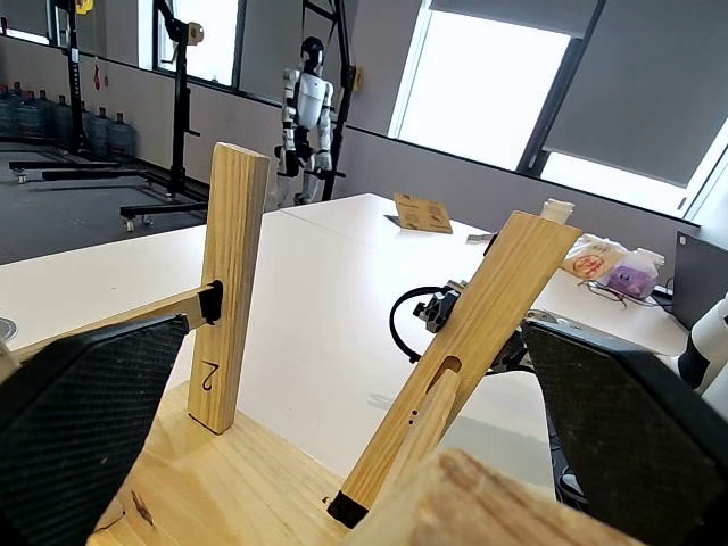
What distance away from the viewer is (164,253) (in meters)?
0.56

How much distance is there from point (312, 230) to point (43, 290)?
20.42 inches

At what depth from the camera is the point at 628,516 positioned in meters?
0.06

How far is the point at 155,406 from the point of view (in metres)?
0.09

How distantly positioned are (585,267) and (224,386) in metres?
1.07

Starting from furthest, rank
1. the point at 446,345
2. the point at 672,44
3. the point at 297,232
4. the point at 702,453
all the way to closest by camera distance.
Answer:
the point at 672,44
the point at 297,232
the point at 446,345
the point at 702,453

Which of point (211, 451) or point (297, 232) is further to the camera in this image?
point (297, 232)

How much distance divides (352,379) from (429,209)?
2.895 feet

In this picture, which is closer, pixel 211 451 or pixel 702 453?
pixel 702 453

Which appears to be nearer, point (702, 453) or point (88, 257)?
point (702, 453)

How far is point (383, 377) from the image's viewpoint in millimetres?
421

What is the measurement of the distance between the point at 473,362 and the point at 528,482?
0.714 ft

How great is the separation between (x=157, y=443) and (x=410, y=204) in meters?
1.01

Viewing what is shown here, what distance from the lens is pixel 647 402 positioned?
0.06 meters

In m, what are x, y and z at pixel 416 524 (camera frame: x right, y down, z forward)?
(0.010, 0.042, 0.065)

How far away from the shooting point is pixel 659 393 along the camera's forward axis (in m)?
0.06

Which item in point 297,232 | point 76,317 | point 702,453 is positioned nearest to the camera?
point 702,453

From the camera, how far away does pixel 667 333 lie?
834 mm

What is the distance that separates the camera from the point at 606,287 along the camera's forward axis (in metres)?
1.00

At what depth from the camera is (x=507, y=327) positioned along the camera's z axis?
0.20 meters

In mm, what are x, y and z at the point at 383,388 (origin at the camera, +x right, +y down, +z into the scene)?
(23, 106, 405)

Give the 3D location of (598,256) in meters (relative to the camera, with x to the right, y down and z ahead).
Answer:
(0.679, -0.120, 1.001)
